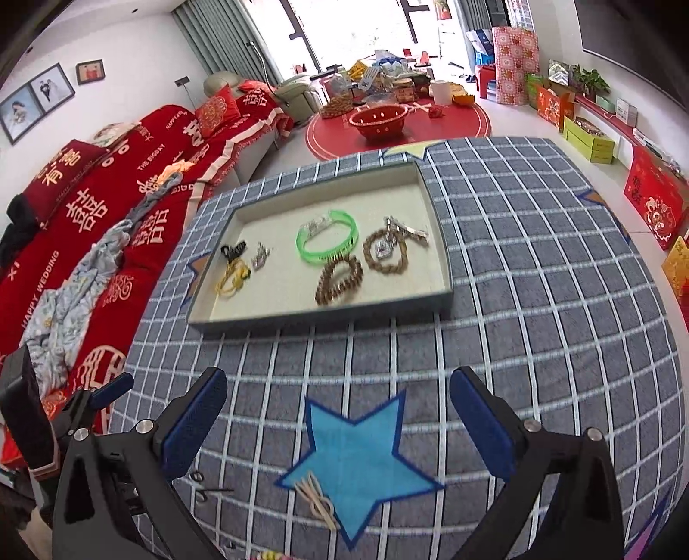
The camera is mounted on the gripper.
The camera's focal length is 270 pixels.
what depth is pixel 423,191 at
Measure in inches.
Roughly 11.8 in.

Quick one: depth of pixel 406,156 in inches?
15.0 in from the camera.

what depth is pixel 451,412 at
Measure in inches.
Estimated at 6.8 in.

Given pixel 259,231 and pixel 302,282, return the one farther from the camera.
It would be pixel 259,231.

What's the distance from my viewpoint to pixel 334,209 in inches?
Maybe 13.7 in.

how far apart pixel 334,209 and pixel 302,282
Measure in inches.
4.8 in or so.

